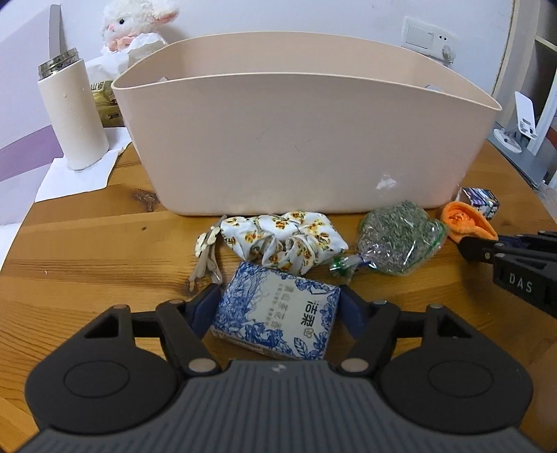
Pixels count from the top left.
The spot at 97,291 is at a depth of 0.16 meters.
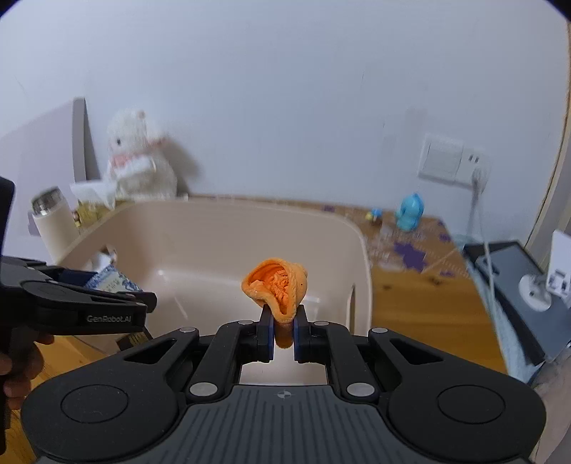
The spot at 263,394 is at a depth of 0.06 meters.
